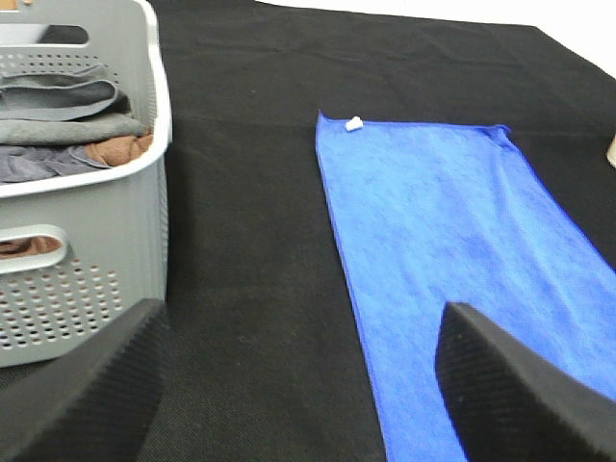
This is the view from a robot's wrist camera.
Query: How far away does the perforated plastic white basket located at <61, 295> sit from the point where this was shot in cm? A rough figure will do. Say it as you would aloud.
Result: Thirty-five centimetres
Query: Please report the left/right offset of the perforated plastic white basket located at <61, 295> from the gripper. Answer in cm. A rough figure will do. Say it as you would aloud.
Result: Eighteen centimetres left
